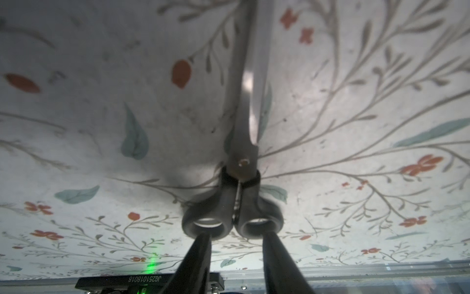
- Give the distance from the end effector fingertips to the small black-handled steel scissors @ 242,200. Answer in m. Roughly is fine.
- About 0.03 meters straight-line.
